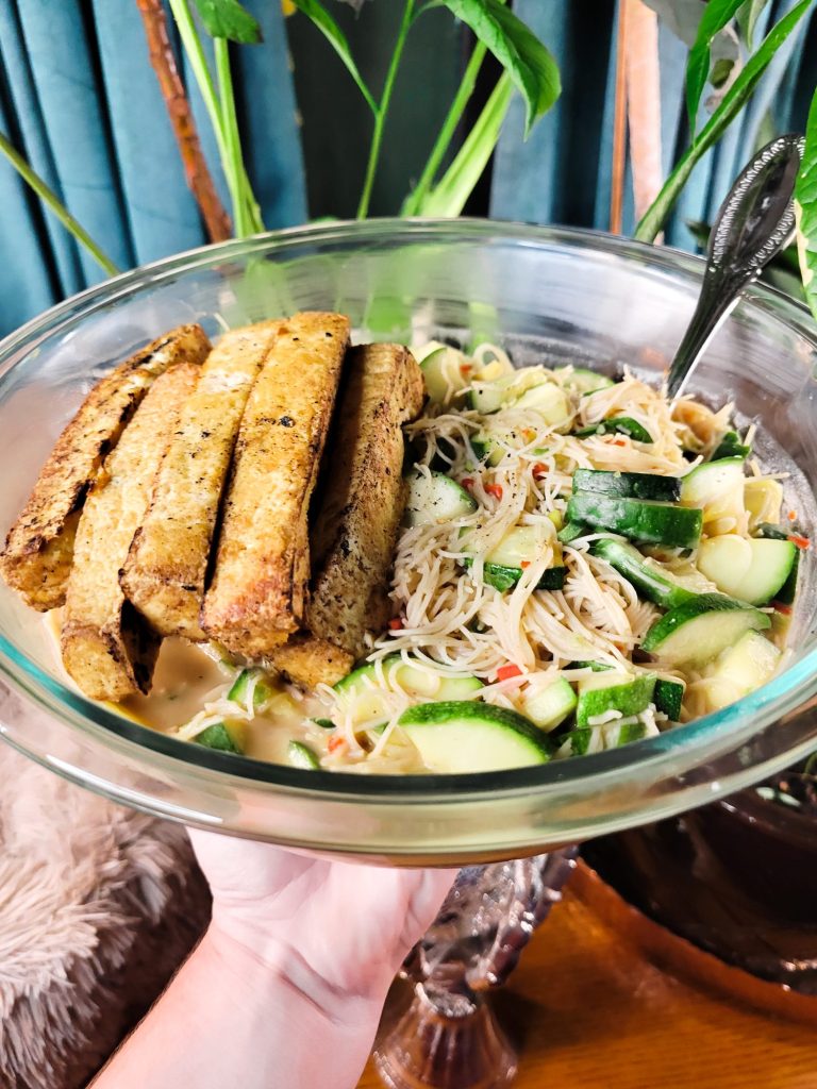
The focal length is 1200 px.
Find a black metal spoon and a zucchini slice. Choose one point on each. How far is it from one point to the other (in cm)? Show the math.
Black metal spoon: pixel (740, 244), depth ≈ 46.7 cm
Zucchini slice: pixel (472, 737), depth ≈ 35.7 cm
Difference in the image plane ≈ 20.7 cm
Depth difference = 46.7 − 35.7 = 11.0 cm
Straight-line distance = √(difference in the image plane² + depth difference²) = √(20.7² + 11.0²) = 23.4 cm
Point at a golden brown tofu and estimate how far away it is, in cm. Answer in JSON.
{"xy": [273, 489], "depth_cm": 38.7}
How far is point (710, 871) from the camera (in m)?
0.480
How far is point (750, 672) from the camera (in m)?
0.383
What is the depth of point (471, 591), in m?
0.411
